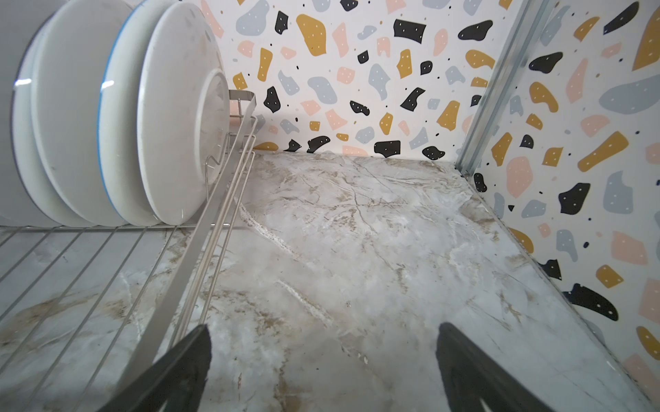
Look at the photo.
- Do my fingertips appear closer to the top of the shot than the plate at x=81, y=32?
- Nope
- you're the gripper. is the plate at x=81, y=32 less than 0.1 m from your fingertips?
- Nope
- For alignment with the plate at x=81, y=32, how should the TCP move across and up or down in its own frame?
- 0.171 m left; 0.117 m up
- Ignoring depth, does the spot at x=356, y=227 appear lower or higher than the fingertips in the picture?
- Higher
